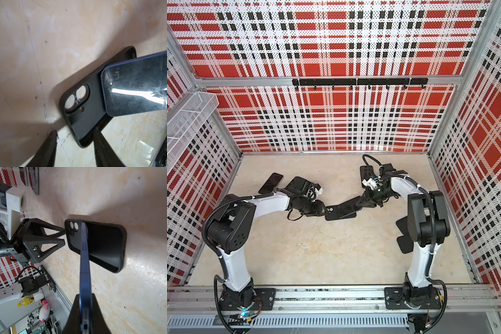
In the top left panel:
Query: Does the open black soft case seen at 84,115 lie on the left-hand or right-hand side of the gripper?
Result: right
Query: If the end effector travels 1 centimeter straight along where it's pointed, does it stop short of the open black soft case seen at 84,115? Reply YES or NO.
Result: YES
